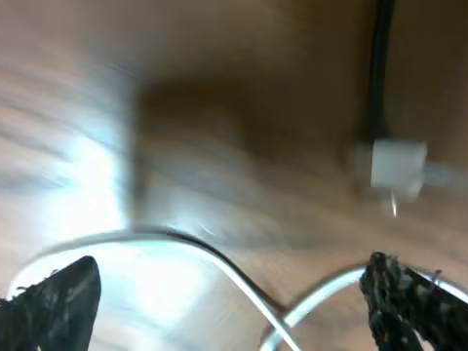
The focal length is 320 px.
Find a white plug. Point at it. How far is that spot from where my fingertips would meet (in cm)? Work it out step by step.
Where the fingertips would meet: at (225, 290), depth ≈ 9.5 cm
White plug: at (389, 167), depth ≈ 11.3 cm
Forward = object depth - fingertip depth = 11.3 - 9.5 = 1.8 cm
Right of the fingertips ≈ 5.9 cm
Down from the fingertips ≈ -3.7 cm
Straight-line distance = √(forward² + right² + down²) = √(1.8² + 5.9² + (-3.7)²) = 7.2 cm
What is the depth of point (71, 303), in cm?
8.3
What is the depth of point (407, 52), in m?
0.101
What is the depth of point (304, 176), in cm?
11.2
